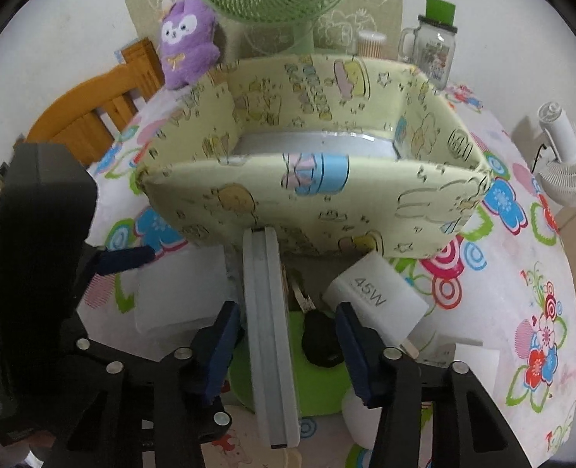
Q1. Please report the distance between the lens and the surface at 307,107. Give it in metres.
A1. 0.216 m.

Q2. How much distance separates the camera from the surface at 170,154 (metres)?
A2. 0.136 m.

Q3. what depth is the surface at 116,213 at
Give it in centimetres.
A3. 23.6 cm.

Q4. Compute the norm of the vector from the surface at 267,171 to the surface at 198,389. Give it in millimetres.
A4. 90 mm.

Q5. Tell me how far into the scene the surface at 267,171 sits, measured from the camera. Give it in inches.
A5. 4.1 in.

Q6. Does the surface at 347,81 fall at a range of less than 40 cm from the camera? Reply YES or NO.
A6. YES.

